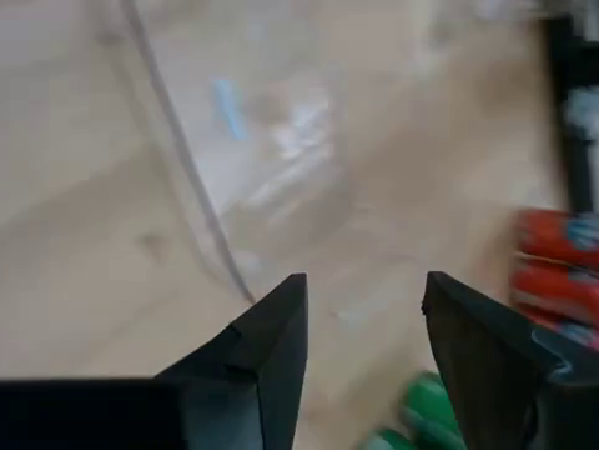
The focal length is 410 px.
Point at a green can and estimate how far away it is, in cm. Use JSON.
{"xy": [426, 408], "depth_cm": 41.3}
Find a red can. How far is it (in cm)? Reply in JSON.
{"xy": [595, 241], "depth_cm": 46.1}
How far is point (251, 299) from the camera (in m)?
0.318
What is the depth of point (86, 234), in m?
0.245
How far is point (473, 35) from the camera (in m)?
0.438
